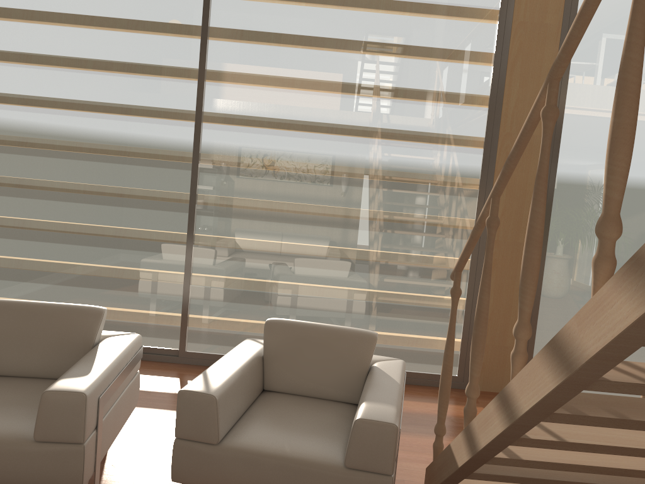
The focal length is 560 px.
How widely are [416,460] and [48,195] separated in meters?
3.21

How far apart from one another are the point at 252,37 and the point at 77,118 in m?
1.43

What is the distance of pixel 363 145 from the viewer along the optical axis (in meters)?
4.13

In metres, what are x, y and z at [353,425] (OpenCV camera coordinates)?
(0.12, 0.70, 2.11)

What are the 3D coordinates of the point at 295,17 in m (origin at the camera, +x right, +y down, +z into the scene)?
(-0.19, -1.63, 4.06)

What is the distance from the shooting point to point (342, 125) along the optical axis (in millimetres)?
4124

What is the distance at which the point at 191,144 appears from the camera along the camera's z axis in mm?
4166

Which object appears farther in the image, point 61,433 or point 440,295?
point 440,295

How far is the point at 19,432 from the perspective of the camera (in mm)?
2150

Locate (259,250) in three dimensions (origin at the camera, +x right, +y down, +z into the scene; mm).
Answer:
(-472, 64, 4207)

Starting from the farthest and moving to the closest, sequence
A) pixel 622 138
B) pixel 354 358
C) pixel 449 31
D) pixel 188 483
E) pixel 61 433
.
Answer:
pixel 449 31 > pixel 354 358 > pixel 188 483 > pixel 61 433 > pixel 622 138

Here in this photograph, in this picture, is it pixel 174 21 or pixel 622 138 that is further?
pixel 174 21

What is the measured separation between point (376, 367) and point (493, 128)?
7.30 feet

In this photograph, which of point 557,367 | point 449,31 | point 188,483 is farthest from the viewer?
point 449,31

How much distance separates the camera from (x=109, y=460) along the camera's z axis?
2757mm

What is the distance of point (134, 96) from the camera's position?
4133 mm

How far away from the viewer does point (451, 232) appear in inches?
165

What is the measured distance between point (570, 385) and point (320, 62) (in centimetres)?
327

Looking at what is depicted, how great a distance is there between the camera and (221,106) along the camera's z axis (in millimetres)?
4113

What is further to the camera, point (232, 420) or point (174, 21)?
point (174, 21)

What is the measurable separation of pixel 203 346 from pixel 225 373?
1896 mm

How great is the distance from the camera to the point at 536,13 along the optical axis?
4.05 metres

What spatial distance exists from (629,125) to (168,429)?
111 inches
